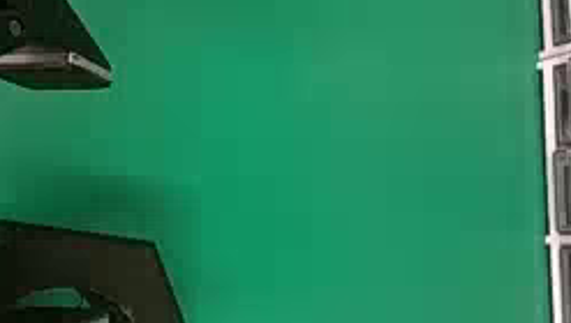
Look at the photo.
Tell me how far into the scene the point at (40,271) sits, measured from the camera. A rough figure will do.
From where the picture was taken, the point at (40,271) is about 15 cm away.
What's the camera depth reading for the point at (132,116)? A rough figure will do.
From the viewpoint of this photo, the point at (132,116) is 23 cm away.
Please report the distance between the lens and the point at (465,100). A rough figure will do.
The range from the camera to the point at (465,100) is 38 cm.
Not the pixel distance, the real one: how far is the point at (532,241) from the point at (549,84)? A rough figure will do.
In the real scene, the point at (532,241) and the point at (549,84) are separated by 14 cm, point to point.
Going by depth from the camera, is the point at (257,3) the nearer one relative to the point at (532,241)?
Yes.
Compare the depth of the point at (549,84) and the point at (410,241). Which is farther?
Out of the point at (549,84) and the point at (410,241), the one further from the camera is the point at (549,84).
